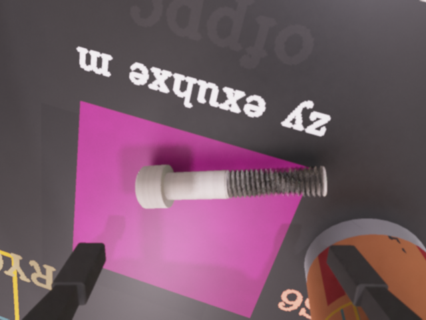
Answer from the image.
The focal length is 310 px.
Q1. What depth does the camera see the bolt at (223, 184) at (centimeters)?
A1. about 16.2 centimeters

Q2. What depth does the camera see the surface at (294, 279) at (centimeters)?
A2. about 20.2 centimeters

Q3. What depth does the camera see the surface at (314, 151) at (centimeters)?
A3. about 16.7 centimeters

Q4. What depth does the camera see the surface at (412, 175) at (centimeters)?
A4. about 16.2 centimeters

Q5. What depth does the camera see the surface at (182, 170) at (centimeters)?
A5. about 18.6 centimeters

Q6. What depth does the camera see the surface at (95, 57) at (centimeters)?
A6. about 16.8 centimeters

